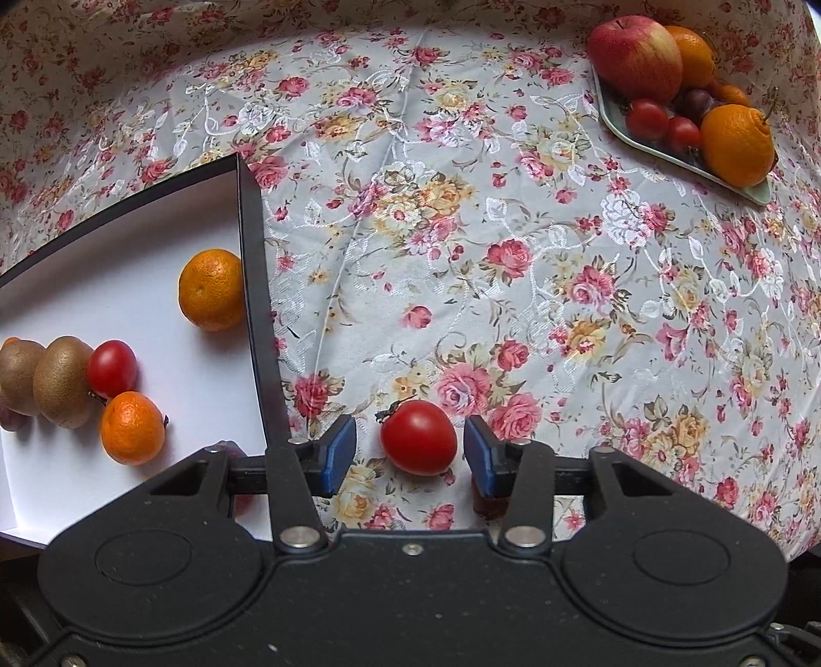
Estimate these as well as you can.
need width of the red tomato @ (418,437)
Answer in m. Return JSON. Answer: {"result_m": 0.033}
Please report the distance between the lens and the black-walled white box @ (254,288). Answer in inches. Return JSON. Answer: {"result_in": 6.7}
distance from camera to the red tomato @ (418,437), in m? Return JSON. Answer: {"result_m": 0.161}
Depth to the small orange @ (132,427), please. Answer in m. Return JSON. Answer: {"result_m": 0.154}
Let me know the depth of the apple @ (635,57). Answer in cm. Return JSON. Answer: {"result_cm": 17.5}
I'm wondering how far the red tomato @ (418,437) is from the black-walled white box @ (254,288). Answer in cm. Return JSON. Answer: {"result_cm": 10.3}
